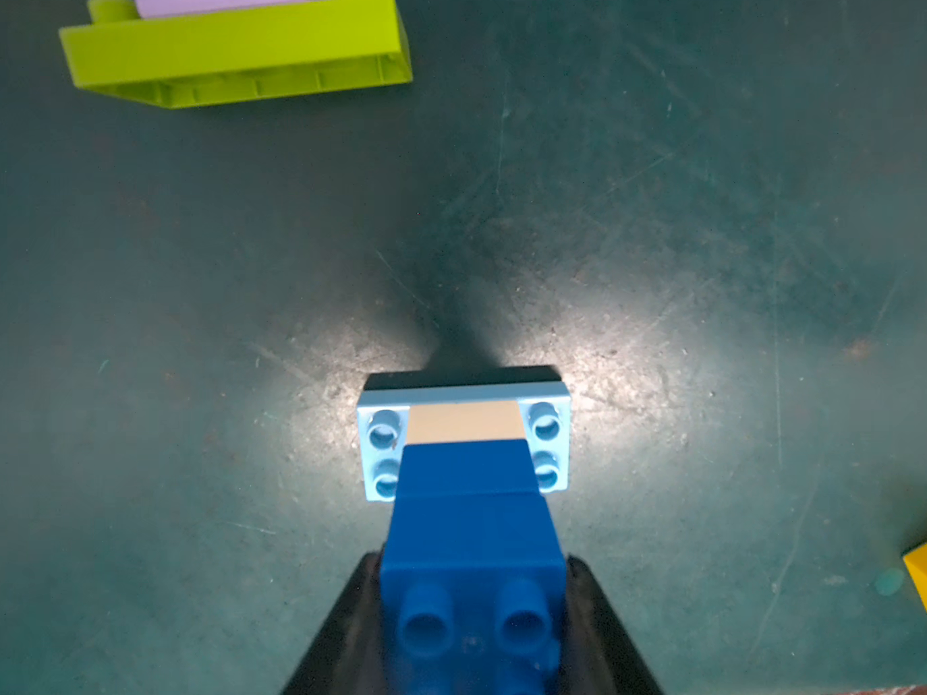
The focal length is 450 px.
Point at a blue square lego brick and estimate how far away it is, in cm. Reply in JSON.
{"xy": [457, 468], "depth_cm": 9.7}
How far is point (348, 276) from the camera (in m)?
0.122
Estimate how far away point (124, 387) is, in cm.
13.0
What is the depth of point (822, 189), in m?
0.119
